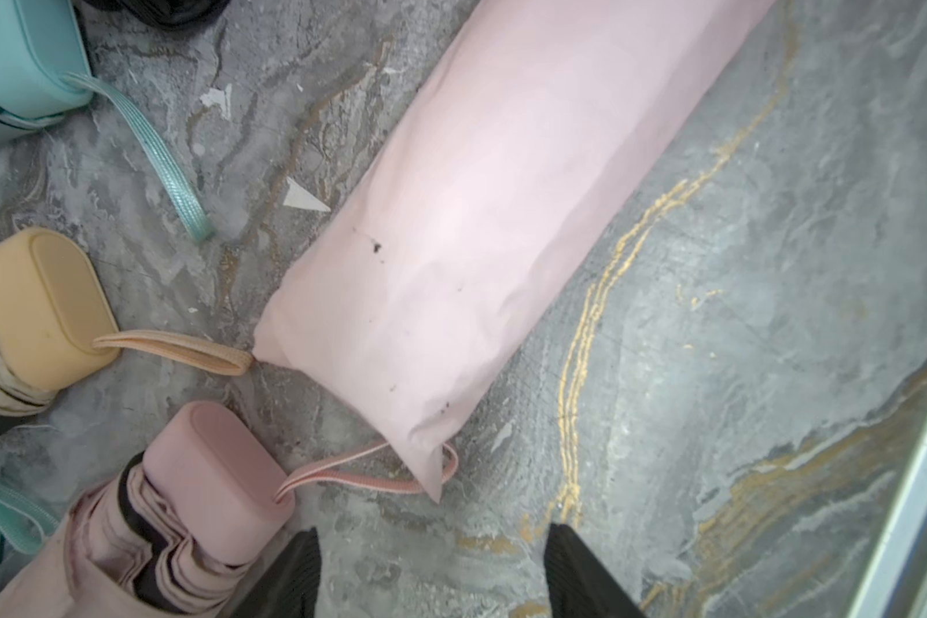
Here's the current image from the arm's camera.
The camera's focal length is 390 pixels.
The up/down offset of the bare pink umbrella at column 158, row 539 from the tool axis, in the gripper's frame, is 0.031 meters down.
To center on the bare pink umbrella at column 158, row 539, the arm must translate left.
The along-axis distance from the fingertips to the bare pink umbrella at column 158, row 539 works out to 0.023 meters.
